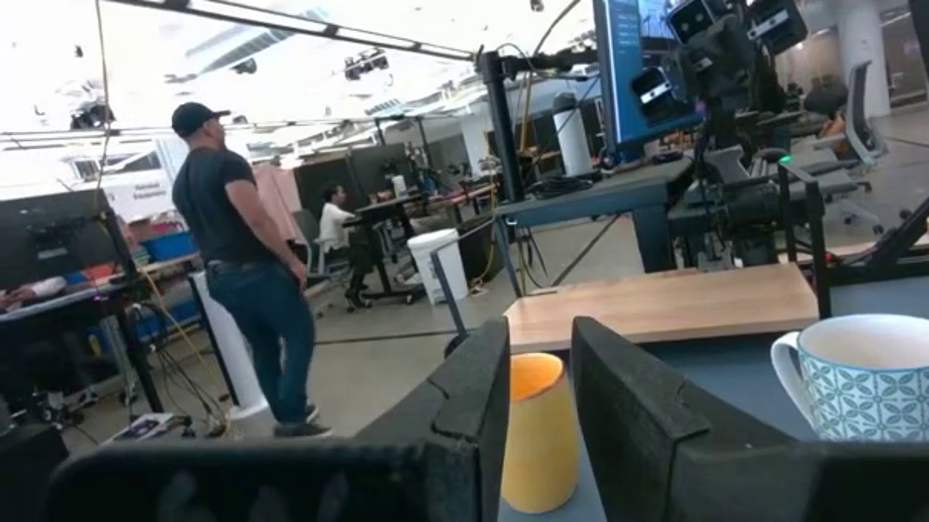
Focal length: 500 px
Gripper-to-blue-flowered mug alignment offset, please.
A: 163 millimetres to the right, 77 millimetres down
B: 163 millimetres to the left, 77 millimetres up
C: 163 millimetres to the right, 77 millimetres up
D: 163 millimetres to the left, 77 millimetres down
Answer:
A
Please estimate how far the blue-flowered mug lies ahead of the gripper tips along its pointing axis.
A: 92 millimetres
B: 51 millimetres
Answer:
A
